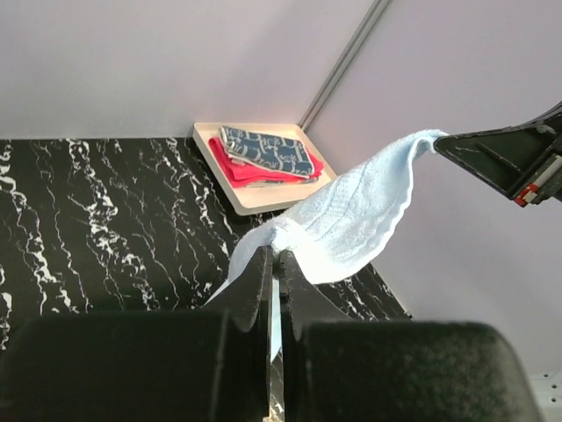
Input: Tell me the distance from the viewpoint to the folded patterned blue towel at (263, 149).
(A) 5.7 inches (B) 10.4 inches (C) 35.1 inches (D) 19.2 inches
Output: C
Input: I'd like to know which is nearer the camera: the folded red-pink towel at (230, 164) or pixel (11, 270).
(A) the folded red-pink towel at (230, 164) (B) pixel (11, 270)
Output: B
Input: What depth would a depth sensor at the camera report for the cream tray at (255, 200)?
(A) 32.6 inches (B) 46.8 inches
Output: A
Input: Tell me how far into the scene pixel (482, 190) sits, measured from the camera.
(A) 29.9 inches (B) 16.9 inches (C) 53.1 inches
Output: A
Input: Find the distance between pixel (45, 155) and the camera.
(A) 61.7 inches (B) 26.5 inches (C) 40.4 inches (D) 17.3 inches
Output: B
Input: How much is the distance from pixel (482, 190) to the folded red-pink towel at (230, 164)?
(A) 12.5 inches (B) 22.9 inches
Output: B
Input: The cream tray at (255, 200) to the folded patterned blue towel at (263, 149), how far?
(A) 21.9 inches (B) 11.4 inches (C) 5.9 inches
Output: C
